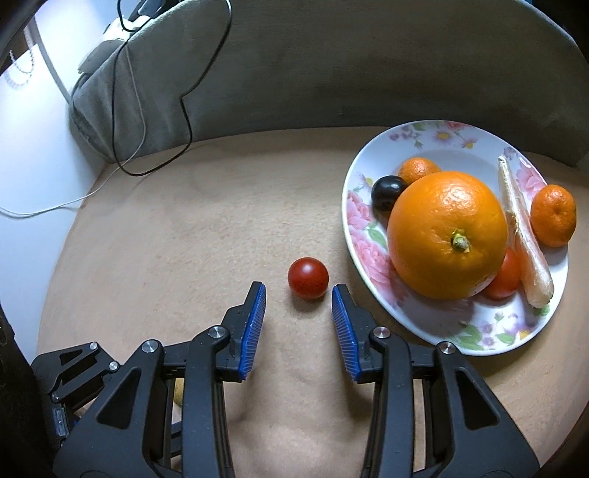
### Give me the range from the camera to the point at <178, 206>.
Relative to the camera, the point at <178, 206> sits at a depth of 8.3 in.

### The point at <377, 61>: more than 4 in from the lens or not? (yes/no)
yes

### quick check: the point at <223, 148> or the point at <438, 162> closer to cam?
Out of the point at <223, 148> and the point at <438, 162>, closest to the camera is the point at <438, 162>.

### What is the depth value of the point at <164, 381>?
Measured from the camera, the point at <164, 381> is 2.3 in away.

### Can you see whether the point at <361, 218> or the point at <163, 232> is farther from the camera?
Seen from the camera, of the point at <361, 218> and the point at <163, 232> the further one is the point at <163, 232>.

